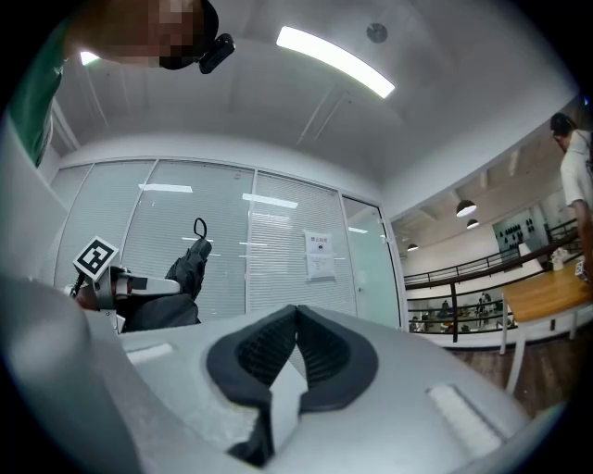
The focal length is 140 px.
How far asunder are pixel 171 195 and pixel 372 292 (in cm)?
241.4

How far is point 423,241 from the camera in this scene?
2871 mm

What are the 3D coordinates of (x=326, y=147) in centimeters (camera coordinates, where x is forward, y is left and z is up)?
(213.4, -50.4, 153.1)

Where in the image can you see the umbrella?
(201, 247)

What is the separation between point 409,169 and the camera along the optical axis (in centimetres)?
184.5

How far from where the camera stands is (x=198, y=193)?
1096 mm

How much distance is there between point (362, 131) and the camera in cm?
202.1

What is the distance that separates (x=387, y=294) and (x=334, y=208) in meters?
1.43

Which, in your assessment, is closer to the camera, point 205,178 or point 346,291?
point 205,178

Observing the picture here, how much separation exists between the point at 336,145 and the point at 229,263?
260.4cm

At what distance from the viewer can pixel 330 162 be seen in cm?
203.5

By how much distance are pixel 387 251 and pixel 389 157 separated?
5.803 ft

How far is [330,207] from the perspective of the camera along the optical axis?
1.68 metres

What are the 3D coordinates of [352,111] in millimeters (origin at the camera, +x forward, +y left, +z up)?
(1681, -874, 1982)

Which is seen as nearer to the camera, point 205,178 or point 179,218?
point 179,218

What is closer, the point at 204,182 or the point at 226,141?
the point at 204,182

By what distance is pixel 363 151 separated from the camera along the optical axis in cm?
244.0

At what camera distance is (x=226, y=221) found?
44.32 inches
